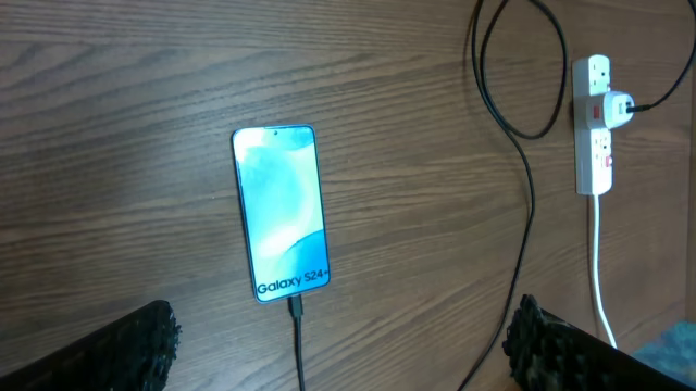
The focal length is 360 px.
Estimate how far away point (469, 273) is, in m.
0.455
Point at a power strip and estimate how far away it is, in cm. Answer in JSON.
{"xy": [593, 162], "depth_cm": 52.5}
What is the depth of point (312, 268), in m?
0.343
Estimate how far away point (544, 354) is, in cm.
8.3
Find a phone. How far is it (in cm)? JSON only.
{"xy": [276, 159], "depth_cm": 31.8}
